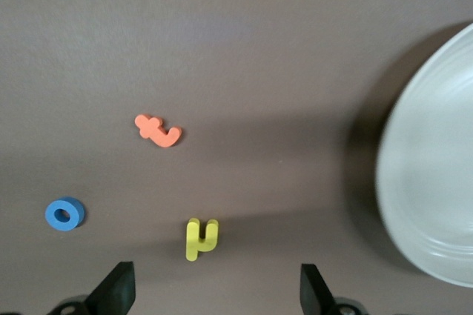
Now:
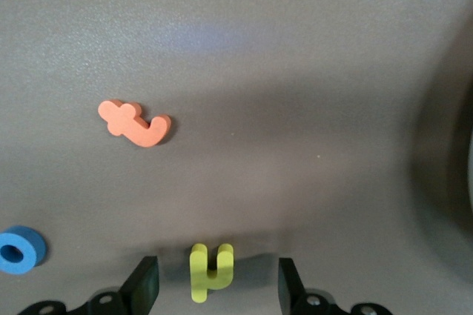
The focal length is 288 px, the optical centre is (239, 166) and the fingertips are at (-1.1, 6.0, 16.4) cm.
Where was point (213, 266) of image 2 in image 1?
[202, 235]
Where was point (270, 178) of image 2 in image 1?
[246, 175]
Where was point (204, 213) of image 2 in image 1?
[199, 196]
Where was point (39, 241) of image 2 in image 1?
[81, 209]
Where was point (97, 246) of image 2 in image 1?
[121, 215]
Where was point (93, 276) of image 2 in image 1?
[116, 238]
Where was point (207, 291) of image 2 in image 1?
[198, 253]
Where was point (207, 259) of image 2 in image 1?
[199, 228]
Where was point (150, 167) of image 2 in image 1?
[165, 161]
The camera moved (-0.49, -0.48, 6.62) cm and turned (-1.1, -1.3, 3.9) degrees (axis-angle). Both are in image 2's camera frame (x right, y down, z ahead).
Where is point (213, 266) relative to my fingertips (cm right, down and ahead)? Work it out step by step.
Match in image 1: (202, 235)
Lens distortion: small
With the camera's turn undone = (202, 235) rotated by (1.1, 1.3, -3.9) degrees = (213, 231)
Parallax in y = 231 - 266 = -35 px
Pixels from centre = 231 - 166 = 65 px
Depth = (focal length * move down - pixels from centre * move ahead) / parallax = (288 * (-0.48) - 65 * 6.62) / (-35) = (-138.24 - 430.3) / (-35) = -568.54 / (-35) = 16.2 cm
Right of the camera = (x - centre x) * depth / focal length = (213 - 239) * 16.2 / 288 = -1.5 cm
Down from the camera = (y - centre y) * depth / focal length = (266 - 166) * 16.2 / 288 = 5.6 cm
From the fingertips = (right, down, depth) - fingertips = (-1.5, 5.6, 16.2) - (-1.1, 6.0, 16.4) = (-0.4, -0.4, -0.2) cm
If I closed now, would that point be between the fingertips? yes
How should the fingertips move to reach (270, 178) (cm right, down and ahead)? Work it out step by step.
Match in image 1: (246, 175)
Lens distortion: small
With the camera's turn undone = (246, 175) rotated by (1.1, 1.3, -3.9) degrees = (253, 169)
Parallax in x = 253 - 270 = -17 px
Pixels from centre = 253 - 239 = 14 px
Depth = (focal length * move right - pixels from centre * move ahead) / parallax = (288 * (-0.49) - 14 * 6.62) / (-17) = (-141.12 - 92.68) / (-17) = -233.8 / (-17) = 13.8 cm
Right of the camera = (x - centre x) * depth / focal length = (270 - 239) * 13.8 / 288 = 1.5 cm
Down from the camera = (y - centre y) * depth / focal length = (178 - 166) * 13.8 / 288 = 0.6 cm
From the fingertips = (right, down, depth) - fingertips = (1.5, 0.6, 13.8) - (-1.1, 6.0, 16.4) = (2.6, -5.4, -2.6) cm
If I closed now, would that point be between the fingertips? no
